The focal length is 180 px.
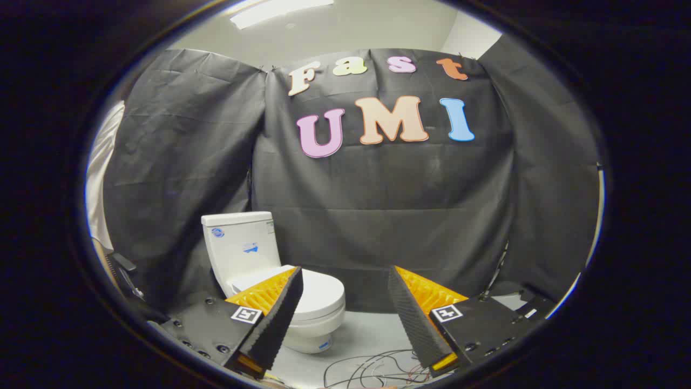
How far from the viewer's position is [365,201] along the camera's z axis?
33.58 inches

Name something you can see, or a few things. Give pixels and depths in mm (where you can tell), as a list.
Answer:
- black cloth wall [388,194]: 825 mm
- floor [372,334]
- toilet [253,254]: 709 mm

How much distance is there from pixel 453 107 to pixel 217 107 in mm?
1356

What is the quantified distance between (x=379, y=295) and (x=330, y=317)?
1.698 ft

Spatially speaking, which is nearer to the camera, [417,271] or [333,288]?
[333,288]

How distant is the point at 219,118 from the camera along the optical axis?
713 millimetres

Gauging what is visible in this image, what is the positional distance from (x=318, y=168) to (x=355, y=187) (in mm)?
232

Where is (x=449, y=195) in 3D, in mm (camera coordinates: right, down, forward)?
(482, -32, 759)

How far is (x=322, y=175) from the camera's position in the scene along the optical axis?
90.2 centimetres

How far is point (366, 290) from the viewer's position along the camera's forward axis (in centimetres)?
86.8

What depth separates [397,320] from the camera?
0.71 meters

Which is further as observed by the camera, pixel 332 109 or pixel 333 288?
pixel 332 109

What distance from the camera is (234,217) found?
637 millimetres

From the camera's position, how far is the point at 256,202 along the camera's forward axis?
3.203 feet

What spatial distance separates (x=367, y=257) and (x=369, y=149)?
622 mm

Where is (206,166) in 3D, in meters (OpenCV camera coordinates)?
(-0.742, -0.210, 0.673)

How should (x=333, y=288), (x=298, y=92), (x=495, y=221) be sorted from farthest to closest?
(x=298, y=92)
(x=495, y=221)
(x=333, y=288)

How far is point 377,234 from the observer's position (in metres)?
0.84
